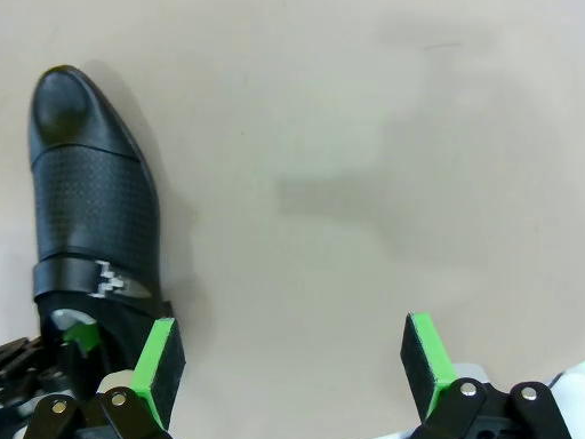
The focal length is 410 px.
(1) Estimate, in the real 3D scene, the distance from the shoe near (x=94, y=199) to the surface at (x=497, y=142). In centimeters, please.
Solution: It comes to 28.5 centimeters.
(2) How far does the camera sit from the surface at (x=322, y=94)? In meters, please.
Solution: The surface at (x=322, y=94) sits about 0.280 meters away.
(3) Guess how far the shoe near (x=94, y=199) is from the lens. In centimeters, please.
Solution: Looks like 26.0 centimeters.
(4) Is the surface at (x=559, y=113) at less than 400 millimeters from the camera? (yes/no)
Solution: Yes
